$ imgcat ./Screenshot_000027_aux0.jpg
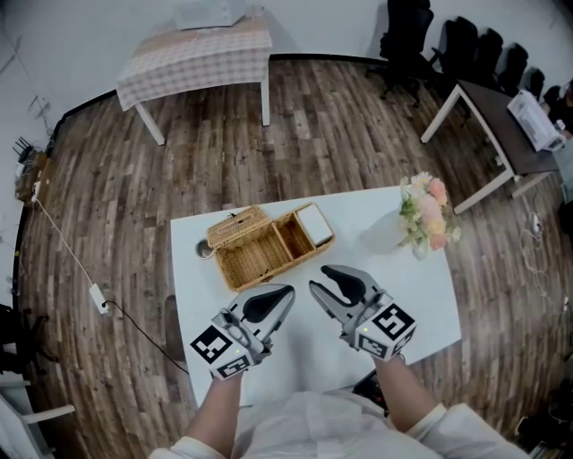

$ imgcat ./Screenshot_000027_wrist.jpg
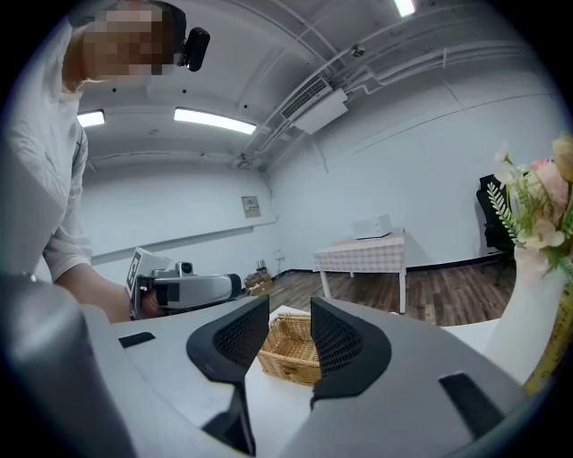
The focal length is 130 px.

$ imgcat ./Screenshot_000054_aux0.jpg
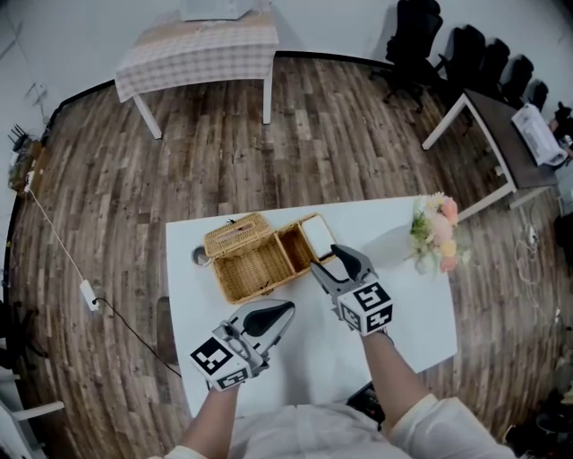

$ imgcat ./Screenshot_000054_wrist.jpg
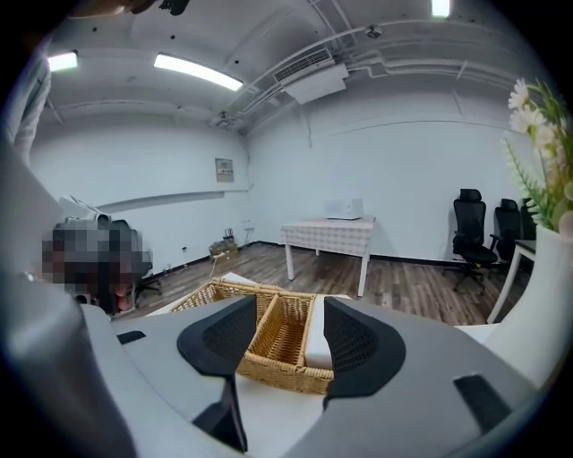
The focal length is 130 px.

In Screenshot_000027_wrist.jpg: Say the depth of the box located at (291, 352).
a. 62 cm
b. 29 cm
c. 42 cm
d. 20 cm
b.
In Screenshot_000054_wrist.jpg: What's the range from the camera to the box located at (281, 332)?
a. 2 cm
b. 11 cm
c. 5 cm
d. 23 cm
d.
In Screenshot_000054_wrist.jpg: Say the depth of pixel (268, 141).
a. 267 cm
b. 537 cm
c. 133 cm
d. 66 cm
a.
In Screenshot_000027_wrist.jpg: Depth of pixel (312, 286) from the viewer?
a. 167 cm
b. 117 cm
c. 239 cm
c.
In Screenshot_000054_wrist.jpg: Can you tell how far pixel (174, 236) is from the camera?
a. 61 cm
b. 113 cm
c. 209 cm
c.
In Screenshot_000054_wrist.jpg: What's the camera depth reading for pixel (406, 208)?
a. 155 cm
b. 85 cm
a.
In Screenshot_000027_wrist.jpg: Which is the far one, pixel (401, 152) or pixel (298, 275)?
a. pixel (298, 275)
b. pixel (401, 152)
a.
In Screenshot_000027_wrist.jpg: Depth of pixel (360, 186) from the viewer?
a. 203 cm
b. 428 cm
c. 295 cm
a.
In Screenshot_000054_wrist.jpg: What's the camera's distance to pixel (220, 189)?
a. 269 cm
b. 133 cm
a.
